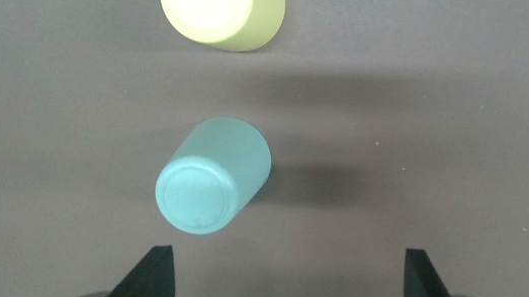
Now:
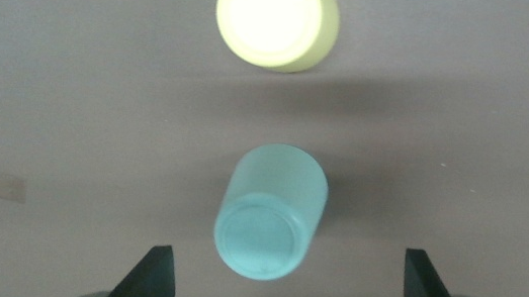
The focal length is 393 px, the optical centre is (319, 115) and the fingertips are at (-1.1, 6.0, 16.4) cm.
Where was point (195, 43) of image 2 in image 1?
[153, 20]
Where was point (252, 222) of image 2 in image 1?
[188, 181]
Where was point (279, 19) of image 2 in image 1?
[214, 1]
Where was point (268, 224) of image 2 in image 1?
[202, 184]
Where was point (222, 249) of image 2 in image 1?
[160, 202]
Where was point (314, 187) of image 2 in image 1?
[256, 159]
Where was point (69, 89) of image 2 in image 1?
[36, 57]
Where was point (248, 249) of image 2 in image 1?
[183, 204]
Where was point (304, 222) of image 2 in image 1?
[237, 186]
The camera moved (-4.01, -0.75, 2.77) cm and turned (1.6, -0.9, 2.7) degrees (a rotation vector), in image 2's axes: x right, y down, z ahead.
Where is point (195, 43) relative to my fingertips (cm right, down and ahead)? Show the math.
Match in image 1: (153, 20)
Lens distortion: small
With the camera's turn undone = (153, 20) rotated by (-1.6, 0.9, -2.7) degrees = (157, 40)
Parallax in x = 157 - 195 = -38 px
Pixels from centre = 157 - 319 = -162 px
Depth = (focal length · move right - pixels from centre · move ahead) / parallax = (393 · (-4.01) - (-162) · 2.77) / (-38) = (-1575.93 - (-448.74)) / (-38) = -1127.19 / (-38) = 29.7 cm
Right of the camera = (x - centre x) · depth / focal length = (195 - 319) · 29.7 / 393 = -9.4 cm
Down from the camera = (y - centre y) · depth / focal length = (43 - 115) · 29.7 / 393 = -5.4 cm
From the fingertips = (right, down, depth) - fingertips = (-9.4, -5.4, 29.7) - (-1.1, 6.0, 16.4) = (-8.3, -11.4, 13.3) cm
Between the fingers? no
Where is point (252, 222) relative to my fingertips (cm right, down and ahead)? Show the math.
Match in image 1: (188, 181)
Lens distortion: small
With the camera's turn undone = (188, 181) rotated by (-1.6, 0.9, -2.7) degrees = (198, 198)
Parallax in x = 198 - 252 = -54 px
Pixels from centre = 198 - 319 = -121 px
Depth = (focal length · move right - pixels from centre · move ahead) / parallax = (393 · (-4.01) - (-121) · 2.77) / (-54) = (-1575.93 - (-335.17)) / (-54) = -1240.76 / (-54) = 23.0 cm
Right of the camera = (x - centre x) · depth / focal length = (252 - 319) · 23.0 / 393 = -3.9 cm
Down from the camera = (y - centre y) · depth / focal length = (222 - 115) · 23.0 / 393 = 6.3 cm
From the fingertips = (right, down, depth) - fingertips = (-3.9, 6.3, 23.0) - (-1.1, 6.0, 16.4) = (-2.8, 0.3, 6.6) cm
Between the fingers? no
